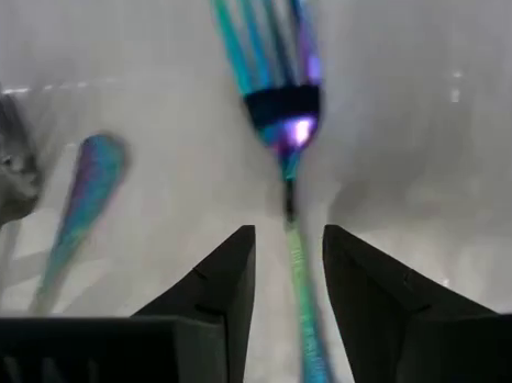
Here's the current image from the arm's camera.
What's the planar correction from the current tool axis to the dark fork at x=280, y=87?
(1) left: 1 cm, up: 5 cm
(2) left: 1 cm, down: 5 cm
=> 1
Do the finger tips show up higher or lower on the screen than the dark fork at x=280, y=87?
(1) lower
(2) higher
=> 1
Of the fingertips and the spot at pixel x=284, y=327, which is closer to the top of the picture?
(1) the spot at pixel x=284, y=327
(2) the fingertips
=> 2
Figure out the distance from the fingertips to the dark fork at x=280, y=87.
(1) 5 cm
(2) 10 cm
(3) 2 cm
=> 1
